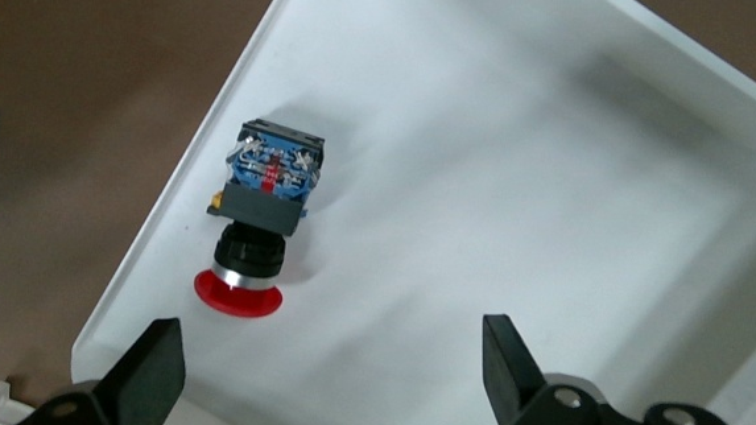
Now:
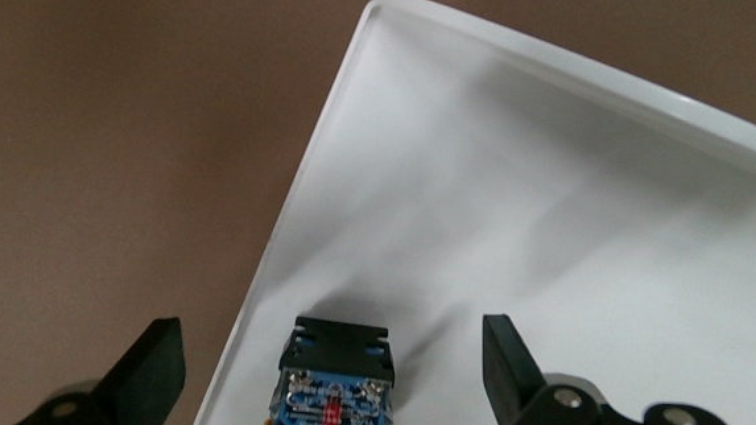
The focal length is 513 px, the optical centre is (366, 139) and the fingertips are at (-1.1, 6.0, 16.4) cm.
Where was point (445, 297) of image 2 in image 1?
[373, 121]
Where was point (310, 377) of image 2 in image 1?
[260, 139]
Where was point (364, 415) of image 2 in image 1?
[295, 174]
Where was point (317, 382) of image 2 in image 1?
[264, 143]
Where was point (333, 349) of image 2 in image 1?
[280, 131]
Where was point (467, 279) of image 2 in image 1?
[393, 115]
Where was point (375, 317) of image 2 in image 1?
[316, 128]
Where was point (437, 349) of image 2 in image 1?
[361, 159]
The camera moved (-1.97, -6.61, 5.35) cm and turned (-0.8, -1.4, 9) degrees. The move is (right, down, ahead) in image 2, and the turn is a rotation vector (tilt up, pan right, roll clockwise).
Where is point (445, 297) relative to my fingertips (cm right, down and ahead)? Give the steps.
Match in image 1: (373, 121)
Lens distortion: small
Corrected for the turn = (373, 121) rotated by (0.8, 1.4, -9) degrees = (382, 112)
Shift in y = 112 - 297 = -185 px
Pixels from centre = 112 - 139 = -27 px
Depth = (focal length * move down - pixels from centre * move ahead) / shift = (513 * (-6.61) - (-27) * 5.35) / (-185) = (-3390.93 - (-144.45)) / (-185) = -3246.48 / (-185) = 17.5 cm
Right of the camera = (x - centre x) * depth / focal length = (445 - 366) * 17.5 / 513 = 2.7 cm
Down from the camera = (y - centre y) * depth / focal length = (297 - 139) * 17.5 / 513 = 5.4 cm
Offset = (right, down, depth) - fingertips = (2.7, 5.4, 17.5) - (-1.1, 6.0, 16.4) = (3.8, -0.6, 1.1) cm
If I closed now, would that point be between the fingertips? maybe
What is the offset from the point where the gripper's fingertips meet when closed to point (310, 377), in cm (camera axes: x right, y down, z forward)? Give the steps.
Match in image 1: (260, 139)
Lens distortion: small
Corrected for the turn = (260, 139) rotated by (0.8, 1.4, -9) degrees = (274, 147)
Shift in y = 147 - 377 = -230 px
Pixels from centre = 147 - 139 = 8 px
Depth = (focal length * move down - pixels from centre * move ahead) / shift = (513 * (-6.61) - 8 * 5.35) / (-230) = (-3390.93 - 42.8) / (-230) = -3433.73 / (-230) = 14.9 cm
Right of the camera = (x - centre x) * depth / focal length = (310 - 366) * 14.9 / 513 = -1.6 cm
Down from the camera = (y - centre y) * depth / focal length = (377 - 139) * 14.9 / 513 = 6.9 cm
Offset = (right, down, depth) - fingertips = (-1.6, 6.9, 14.9) - (-1.1, 6.0, 16.4) = (-0.5, 0.9, -1.5) cm
If I closed now, would that point be between the fingertips? yes
